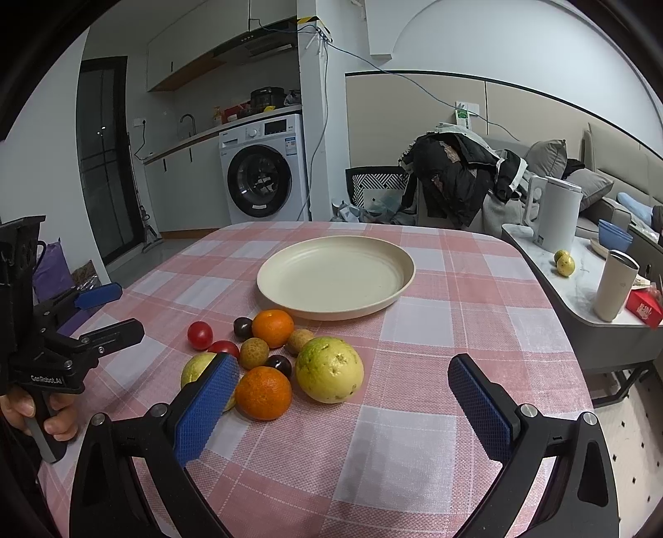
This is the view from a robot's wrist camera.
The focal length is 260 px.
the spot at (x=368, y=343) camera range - 0.22 m
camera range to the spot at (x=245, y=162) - 1.49 m
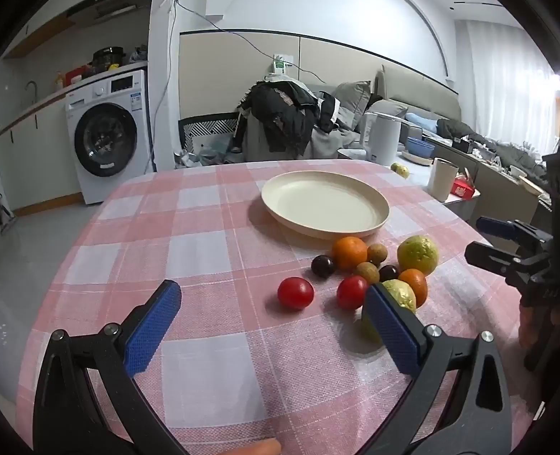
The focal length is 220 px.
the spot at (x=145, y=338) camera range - 0.07 m
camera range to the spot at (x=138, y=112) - 1.04 m
